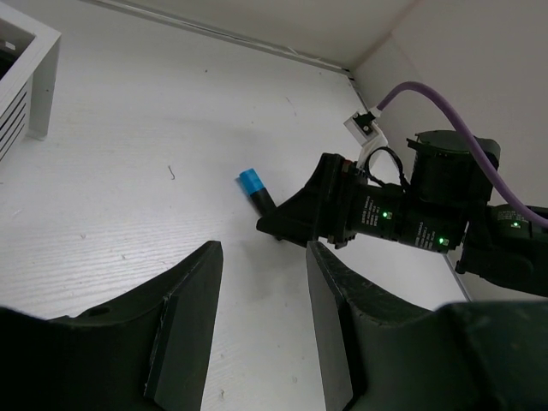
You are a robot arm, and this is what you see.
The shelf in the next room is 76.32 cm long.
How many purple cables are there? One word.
One

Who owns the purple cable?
Can't tell from the photo.

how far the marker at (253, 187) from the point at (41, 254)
0.245 meters.

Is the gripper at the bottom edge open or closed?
It's open.

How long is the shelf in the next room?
The shelf in the next room is 76.32 cm long.

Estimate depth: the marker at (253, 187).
0.445 meters.

